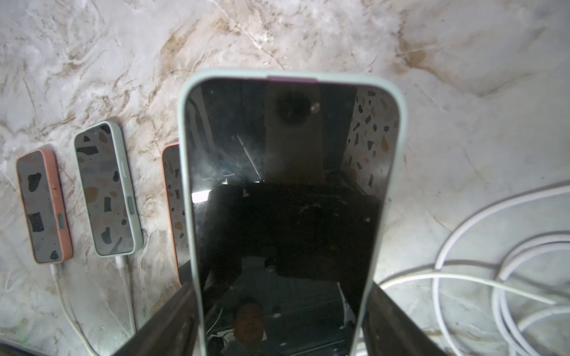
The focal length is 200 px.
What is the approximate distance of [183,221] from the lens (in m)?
0.21

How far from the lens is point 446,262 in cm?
15.2

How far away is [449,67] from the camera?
0.15m

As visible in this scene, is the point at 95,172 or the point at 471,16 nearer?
the point at 471,16

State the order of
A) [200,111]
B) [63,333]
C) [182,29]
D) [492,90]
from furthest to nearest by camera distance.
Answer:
[63,333] → [182,29] → [492,90] → [200,111]

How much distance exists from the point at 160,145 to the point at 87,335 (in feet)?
0.93

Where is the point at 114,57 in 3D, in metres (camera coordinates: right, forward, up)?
(-0.200, 0.239, 0.134)

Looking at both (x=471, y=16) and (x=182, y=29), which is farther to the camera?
(x=182, y=29)

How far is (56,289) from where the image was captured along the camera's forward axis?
0.962 feet

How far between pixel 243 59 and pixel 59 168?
30.3 centimetres

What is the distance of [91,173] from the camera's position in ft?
0.80

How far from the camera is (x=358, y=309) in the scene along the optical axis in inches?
3.33

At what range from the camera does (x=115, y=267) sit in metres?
0.26

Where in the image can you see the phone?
(287, 200)

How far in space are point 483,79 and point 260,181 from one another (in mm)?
177

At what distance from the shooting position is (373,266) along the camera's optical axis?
0.08m

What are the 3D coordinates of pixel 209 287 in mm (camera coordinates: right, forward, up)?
(-31, 87, -45)

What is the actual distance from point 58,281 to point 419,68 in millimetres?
499
